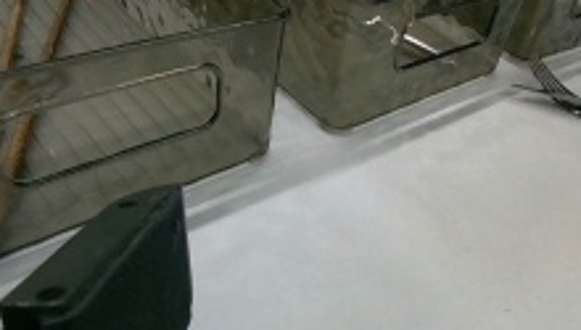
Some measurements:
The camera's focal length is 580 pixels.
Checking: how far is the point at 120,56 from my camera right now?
20.1 cm
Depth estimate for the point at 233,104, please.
24.8 cm
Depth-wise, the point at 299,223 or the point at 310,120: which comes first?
the point at 299,223
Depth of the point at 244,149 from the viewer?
27.0 cm
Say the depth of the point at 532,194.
28.6 cm
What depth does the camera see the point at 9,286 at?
21.6 cm
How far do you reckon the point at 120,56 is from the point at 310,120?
13.2 cm
